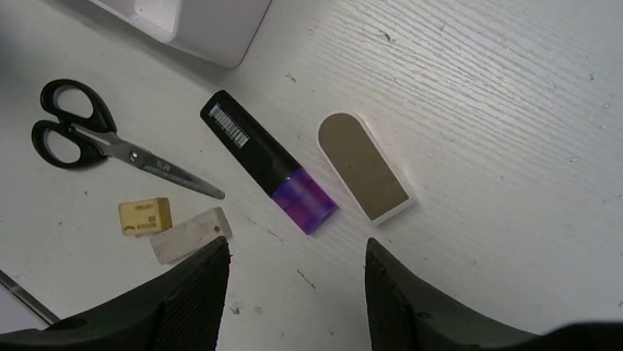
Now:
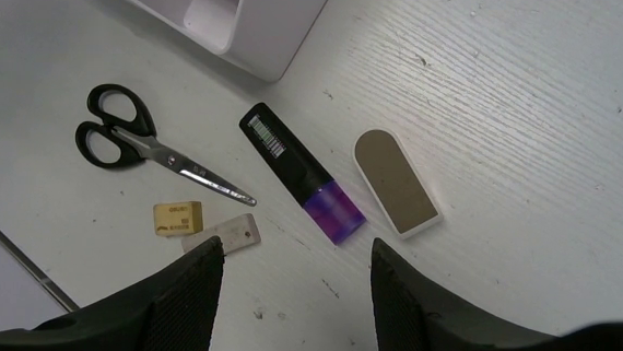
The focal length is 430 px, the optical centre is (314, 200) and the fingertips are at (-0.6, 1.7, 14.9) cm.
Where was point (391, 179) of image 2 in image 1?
[357, 165]
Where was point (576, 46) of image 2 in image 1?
[545, 12]
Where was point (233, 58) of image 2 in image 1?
[184, 45]
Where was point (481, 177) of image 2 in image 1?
[453, 156]
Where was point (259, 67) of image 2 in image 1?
[216, 53]
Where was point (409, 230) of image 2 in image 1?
[381, 215]
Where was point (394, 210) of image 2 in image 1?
[362, 196]
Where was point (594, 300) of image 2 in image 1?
[573, 275]
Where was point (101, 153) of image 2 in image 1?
[60, 153]
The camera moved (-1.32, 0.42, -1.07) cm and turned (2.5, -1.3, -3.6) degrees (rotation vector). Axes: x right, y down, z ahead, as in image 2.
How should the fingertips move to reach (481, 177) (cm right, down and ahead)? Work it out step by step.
Same point in image 1: (453, 156)
Lens distortion: small
Corrected for the turn = (453, 156) rotated by (-2.5, 1.3, 3.6) degrees = (465, 184)
Disparity in x = 465 - 481 = -16 px
Pixels from centre = 465 - 314 = 151 px
Depth = (focal length * move right - pixels from centre * move ahead) / disparity = (430 * (-1.32) - 151 * (-1.07)) / (-16) = (-567.6 - (-161.57)) / (-16) = -406.03 / (-16) = 25.4 cm
Right of the camera = (x - centre x) * depth / focal length = (481 - 314) * 25.4 / 430 = 9.9 cm
Down from the camera = (y - centre y) * depth / focal length = (177 - 200) * 25.4 / 430 = -1.4 cm
From the fingertips = (right, down, depth) - fingertips = (9.9, -1.4, 25.4) - (-0.6, 1.7, 14.9) = (10.5, -3.1, 10.5) cm
Between the fingers? no
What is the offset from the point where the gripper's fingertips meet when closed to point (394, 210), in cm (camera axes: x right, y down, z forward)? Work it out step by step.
Same point in image 1: (362, 196)
Lens distortion: small
Corrected for the turn = (362, 196) rotated by (-2.5, 1.3, 3.6) degrees = (372, 218)
Disparity in x = 372 - 394 = -22 px
Pixels from centre = 372 - 314 = 58 px
Depth = (focal length * move right - pixels from centre * move ahead) / disparity = (430 * (-1.32) - 58 * (-1.07)) / (-22) = (-567.6 - (-62.06)) / (-22) = -505.54 / (-22) = 23.0 cm
Right of the camera = (x - centre x) * depth / focal length = (394 - 314) * 23.0 / 430 = 4.3 cm
Down from the camera = (y - centre y) * depth / focal length = (210 - 200) * 23.0 / 430 = 0.5 cm
From the fingertips = (right, down, depth) - fingertips = (4.3, 0.5, 23.0) - (-0.6, 1.7, 14.9) = (4.9, -1.2, 8.1) cm
Between the fingers? no
